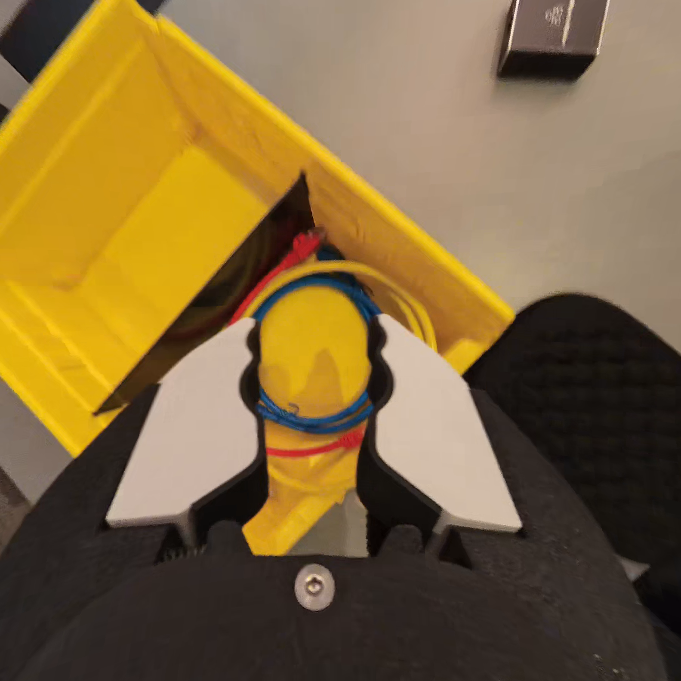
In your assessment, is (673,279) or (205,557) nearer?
(205,557)

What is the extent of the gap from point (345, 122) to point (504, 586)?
1.010 feet

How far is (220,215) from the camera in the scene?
0.929 feet

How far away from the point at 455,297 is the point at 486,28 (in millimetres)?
230

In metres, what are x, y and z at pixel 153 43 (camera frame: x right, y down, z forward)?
(-0.117, -0.184, 0.209)

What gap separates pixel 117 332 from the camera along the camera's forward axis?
28.8 centimetres

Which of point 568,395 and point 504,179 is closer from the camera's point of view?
point 568,395

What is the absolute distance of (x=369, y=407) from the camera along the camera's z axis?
254 millimetres

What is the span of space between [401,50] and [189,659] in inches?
14.11

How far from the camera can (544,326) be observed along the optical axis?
247 millimetres

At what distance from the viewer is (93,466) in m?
0.067

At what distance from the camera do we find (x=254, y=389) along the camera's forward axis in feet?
0.340

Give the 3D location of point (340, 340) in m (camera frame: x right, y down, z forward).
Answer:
(-0.001, -0.001, 0.272)

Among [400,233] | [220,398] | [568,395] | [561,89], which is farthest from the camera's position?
[561,89]

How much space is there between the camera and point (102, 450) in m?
0.070

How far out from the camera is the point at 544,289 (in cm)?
26.3

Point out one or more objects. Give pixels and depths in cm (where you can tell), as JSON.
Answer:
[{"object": "black mesh chair", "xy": [621, 423]}, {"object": "grey bench", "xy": [398, 87], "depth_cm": 27.4}]

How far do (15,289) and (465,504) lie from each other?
1.073ft
